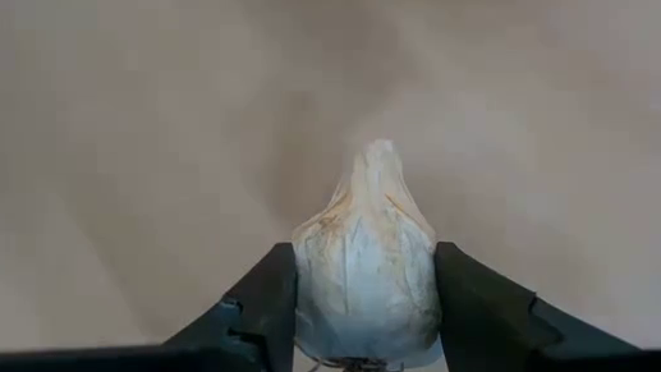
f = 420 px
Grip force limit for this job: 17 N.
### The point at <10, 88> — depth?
~25.3 centimetres

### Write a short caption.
A robot gripper holds a white garlic bulb above a blurred beige surface.

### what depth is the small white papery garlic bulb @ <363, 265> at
~10.1 centimetres

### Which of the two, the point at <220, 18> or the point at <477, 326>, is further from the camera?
the point at <220, 18>

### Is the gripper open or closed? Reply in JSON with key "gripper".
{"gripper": "closed on an object"}

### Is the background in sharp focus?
No, the background is blurry.

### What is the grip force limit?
The grip force limit is 17 N.

